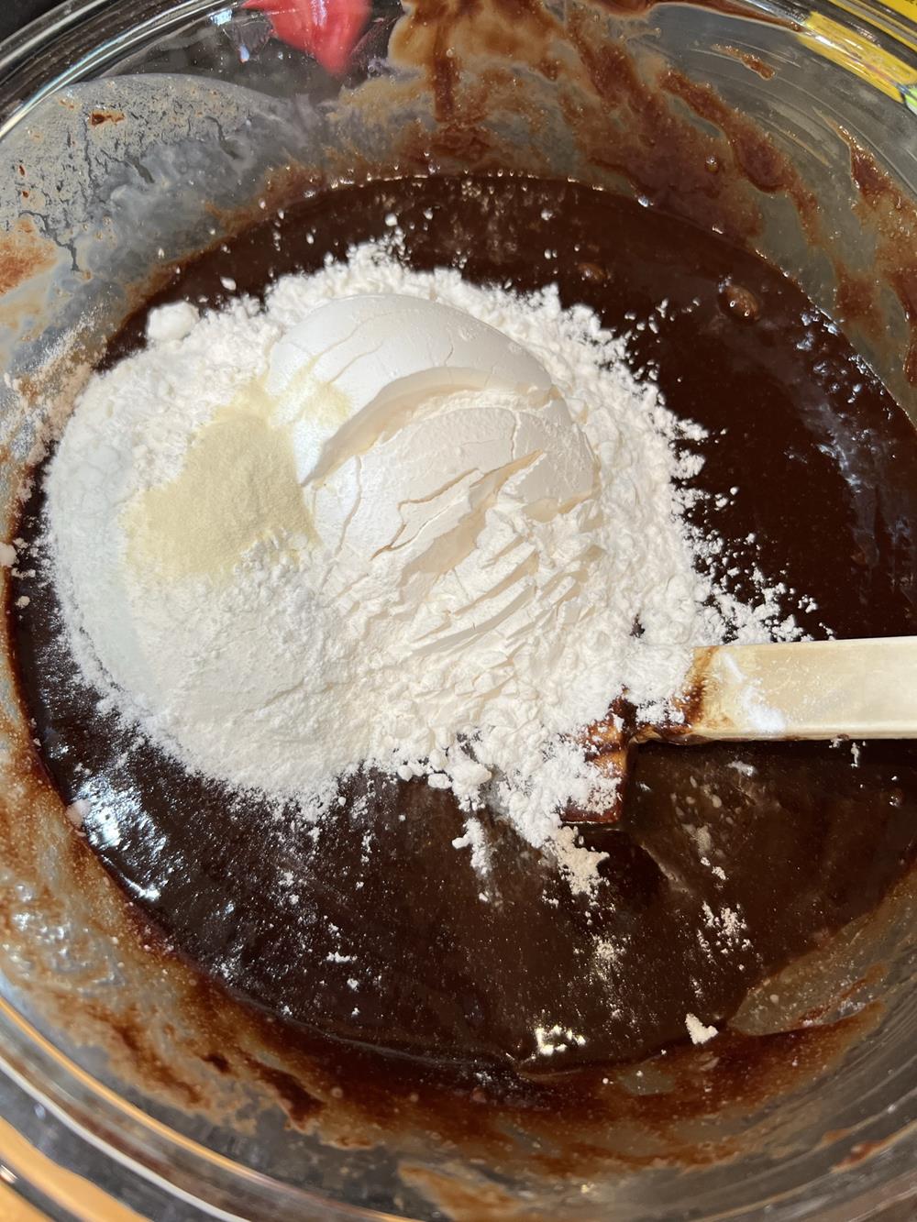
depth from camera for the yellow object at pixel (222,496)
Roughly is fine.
8 inches
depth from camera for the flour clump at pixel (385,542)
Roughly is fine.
8 inches
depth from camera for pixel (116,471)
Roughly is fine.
9 inches
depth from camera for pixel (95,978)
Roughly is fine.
8 inches
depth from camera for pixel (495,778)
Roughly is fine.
9 inches
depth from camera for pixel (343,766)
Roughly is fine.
9 inches
